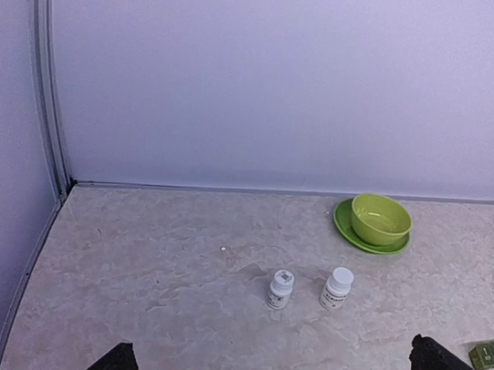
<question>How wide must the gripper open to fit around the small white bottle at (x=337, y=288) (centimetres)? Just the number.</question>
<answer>3.0</answer>
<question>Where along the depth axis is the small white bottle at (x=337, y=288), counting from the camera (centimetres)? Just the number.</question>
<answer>39.9</answer>
